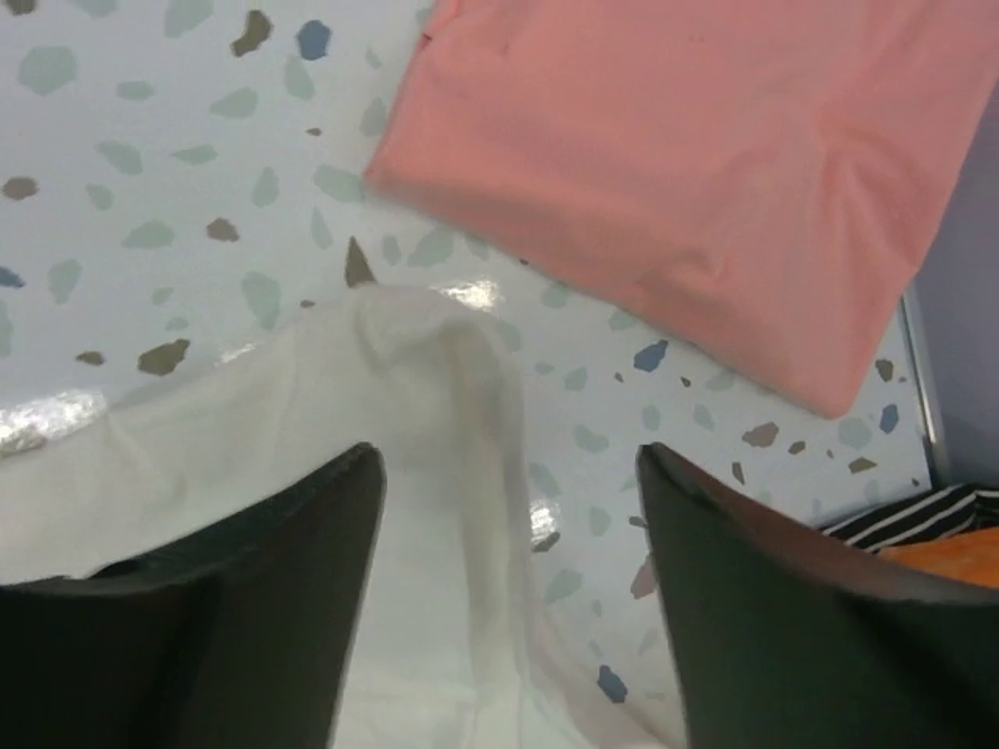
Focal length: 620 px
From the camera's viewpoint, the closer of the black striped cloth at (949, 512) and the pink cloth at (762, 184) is the pink cloth.
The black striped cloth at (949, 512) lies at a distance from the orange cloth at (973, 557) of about 0.039 metres.
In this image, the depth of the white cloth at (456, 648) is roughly 0.264 metres.
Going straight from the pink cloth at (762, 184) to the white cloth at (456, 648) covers 0.238 metres.
